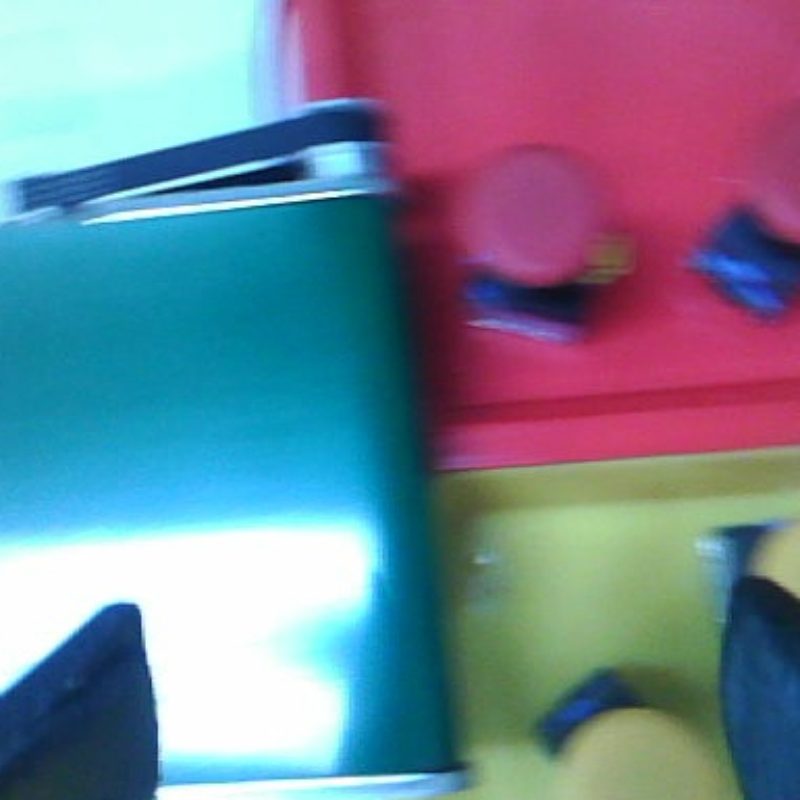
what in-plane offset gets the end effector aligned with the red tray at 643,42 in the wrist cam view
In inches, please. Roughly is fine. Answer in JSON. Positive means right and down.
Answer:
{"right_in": 3, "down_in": -2}
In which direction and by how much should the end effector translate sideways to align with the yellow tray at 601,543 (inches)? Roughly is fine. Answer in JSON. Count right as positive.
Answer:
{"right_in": 2}
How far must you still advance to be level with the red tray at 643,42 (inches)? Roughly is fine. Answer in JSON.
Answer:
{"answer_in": 11}
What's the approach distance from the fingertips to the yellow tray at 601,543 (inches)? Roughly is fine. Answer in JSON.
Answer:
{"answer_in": 7}
